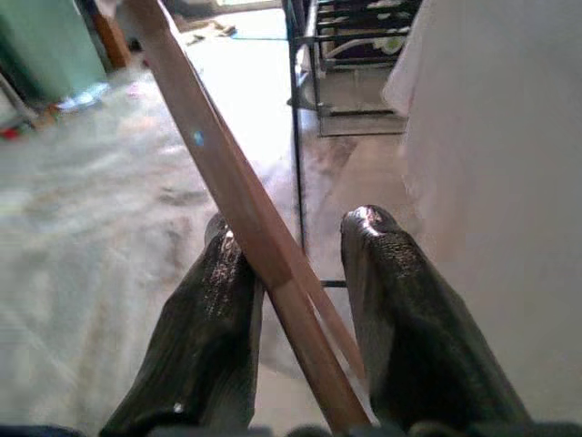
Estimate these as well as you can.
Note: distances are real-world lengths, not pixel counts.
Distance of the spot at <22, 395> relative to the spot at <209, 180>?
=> 1.016 meters
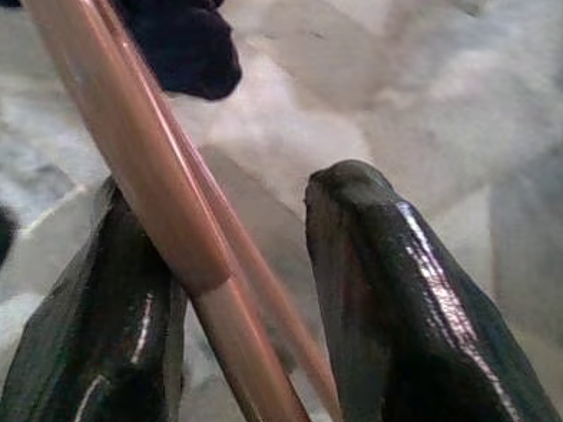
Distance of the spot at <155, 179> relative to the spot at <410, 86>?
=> 0.798 meters
